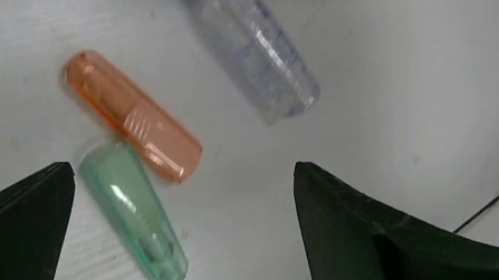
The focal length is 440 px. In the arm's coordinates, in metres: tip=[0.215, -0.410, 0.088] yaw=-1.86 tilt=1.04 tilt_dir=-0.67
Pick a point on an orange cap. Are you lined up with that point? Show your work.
Orange cap: at (133, 116)
Going straight down, the gripper lands at: (107, 163)
Error right in the picture ~ 0.013 m
Error up in the picture ~ 0.023 m
Picture right, in the arm's axes = (cos(yaw), sin(yaw)) = (cos(-1.86), sin(-1.86)) = (-0.285, -0.958)
Picture up, in the arm's axes = (-sin(yaw), cos(yaw)) = (0.958, -0.285)
Move = error right * picture right + error up * picture up = 0.013 * (-0.285, -0.958) + 0.023 * (0.958, -0.285) = (0.018, -0.019) m
Target = tip + move = (0.215, -0.410) + (0.018, -0.019) = (0.233, -0.429) m
Length of the move = sqrt(0.018**2 + (-0.019)**2) = 0.026 m
Lined up (within 0.02 m)? 0.026 >= 0.02, so no
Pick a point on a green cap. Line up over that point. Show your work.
Green cap: at (133, 213)
Going straight down, the gripper lands at: (107, 163)
Error right in the picture ~ 0.014 m
Error up in the picture ~ -0.026 m
Picture right, in the arm's axes = (cos(yaw), sin(yaw)) = (cos(-1.86), sin(-1.86)) = (-0.285, -0.958)
Picture up, in the arm's axes = (-sin(yaw), cos(yaw)) = (0.958, -0.285)
Move = error right * picture right + error up * picture up = 0.014 * (-0.285, -0.958) + (-0.026) * (0.958, -0.285) = (-0.029, -0.006) m
Target = tip + move = (0.215, -0.410) + (-0.029, -0.006) = (0.186, -0.416) m
Length of the move = sqrt((-0.029)**2 + (-0.006)**2) = 0.030 m
Lined up before the move (within 0.02 m)? 0.030 >= 0.02, so no
